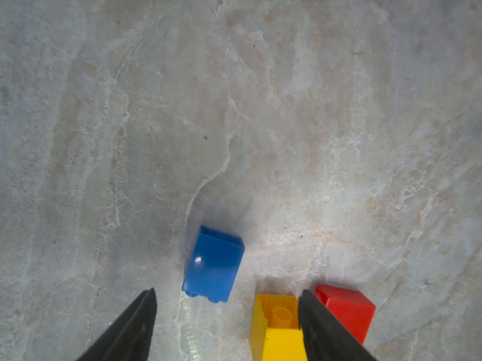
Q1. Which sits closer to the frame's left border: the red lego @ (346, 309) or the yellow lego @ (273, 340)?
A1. The yellow lego

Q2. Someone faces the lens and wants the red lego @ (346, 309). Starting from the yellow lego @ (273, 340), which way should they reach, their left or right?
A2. Left

